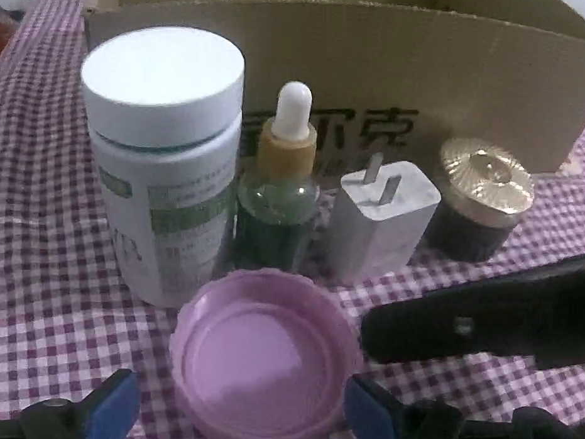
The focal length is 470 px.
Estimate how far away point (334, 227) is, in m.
0.204
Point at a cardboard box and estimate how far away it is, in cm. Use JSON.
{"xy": [367, 44], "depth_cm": 17.6}
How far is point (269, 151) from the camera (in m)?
0.153
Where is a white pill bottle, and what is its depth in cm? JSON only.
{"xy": [166, 158], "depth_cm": 13.4}
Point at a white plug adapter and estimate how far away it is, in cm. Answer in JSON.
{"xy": [379, 221], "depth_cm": 17.9}
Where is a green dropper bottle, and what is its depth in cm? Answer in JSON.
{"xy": [278, 195], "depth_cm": 16.6}
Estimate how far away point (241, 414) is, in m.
0.166
